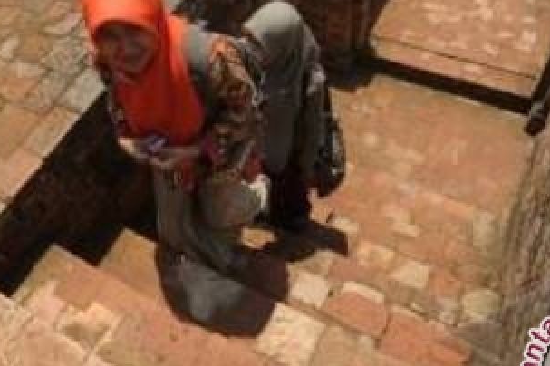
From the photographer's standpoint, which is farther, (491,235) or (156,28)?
(491,235)

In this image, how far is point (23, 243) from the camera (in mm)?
3441

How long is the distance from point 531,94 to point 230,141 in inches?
168

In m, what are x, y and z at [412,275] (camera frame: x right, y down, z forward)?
(0.90, 0.61, 4.43)

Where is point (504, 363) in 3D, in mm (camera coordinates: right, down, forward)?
(1128, 897, 3441)

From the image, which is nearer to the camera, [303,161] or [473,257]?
[303,161]

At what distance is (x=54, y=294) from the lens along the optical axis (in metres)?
3.33

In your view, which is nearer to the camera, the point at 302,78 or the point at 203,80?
the point at 203,80

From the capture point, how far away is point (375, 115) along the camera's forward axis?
20.5ft

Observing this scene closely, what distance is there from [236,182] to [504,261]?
229cm

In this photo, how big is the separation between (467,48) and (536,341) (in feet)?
15.8

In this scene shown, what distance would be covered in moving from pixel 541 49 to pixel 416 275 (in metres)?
3.59

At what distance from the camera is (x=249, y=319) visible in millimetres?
3393

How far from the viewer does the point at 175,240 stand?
11.5 ft

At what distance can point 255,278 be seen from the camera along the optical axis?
12.5ft

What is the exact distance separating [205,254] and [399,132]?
10.0 feet

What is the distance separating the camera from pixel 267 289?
379 cm

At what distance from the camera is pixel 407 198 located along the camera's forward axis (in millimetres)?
5099

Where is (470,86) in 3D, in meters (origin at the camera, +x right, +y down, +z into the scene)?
(1.90, -0.97, 6.39)

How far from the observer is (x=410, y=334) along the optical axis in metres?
3.62

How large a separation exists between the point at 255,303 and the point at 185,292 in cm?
41

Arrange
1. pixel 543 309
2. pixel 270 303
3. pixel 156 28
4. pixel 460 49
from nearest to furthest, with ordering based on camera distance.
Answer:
pixel 156 28
pixel 543 309
pixel 270 303
pixel 460 49

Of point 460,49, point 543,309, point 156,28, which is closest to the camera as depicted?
point 156,28
